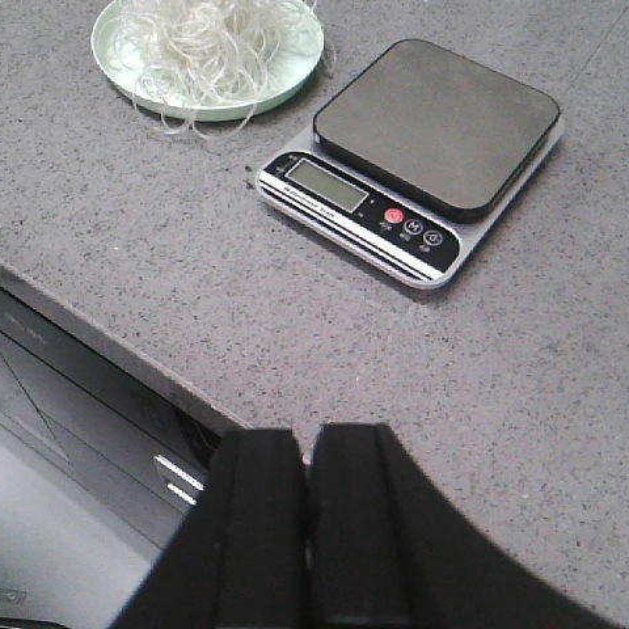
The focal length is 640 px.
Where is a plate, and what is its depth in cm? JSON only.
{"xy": [294, 62], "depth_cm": 51.8}
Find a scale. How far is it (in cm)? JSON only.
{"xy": [405, 169], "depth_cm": 42.0}
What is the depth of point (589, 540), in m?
0.32
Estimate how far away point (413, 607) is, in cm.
7.1
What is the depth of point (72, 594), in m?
1.09
